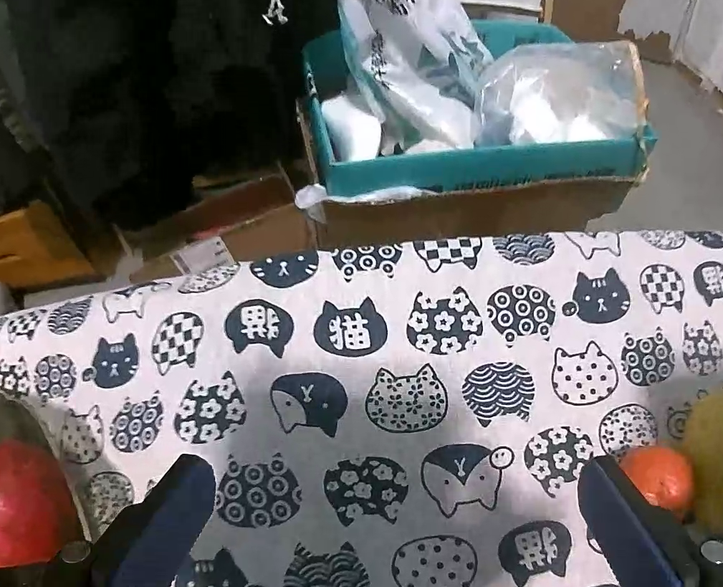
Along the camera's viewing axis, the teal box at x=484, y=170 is 369 mm out.
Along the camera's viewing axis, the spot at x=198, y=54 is 414 mm out.
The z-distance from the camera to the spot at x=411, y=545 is 177 mm.
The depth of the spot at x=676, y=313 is 232 mm.
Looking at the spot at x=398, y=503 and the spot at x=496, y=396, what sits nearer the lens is the spot at x=398, y=503.
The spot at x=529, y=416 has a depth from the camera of 213 mm.
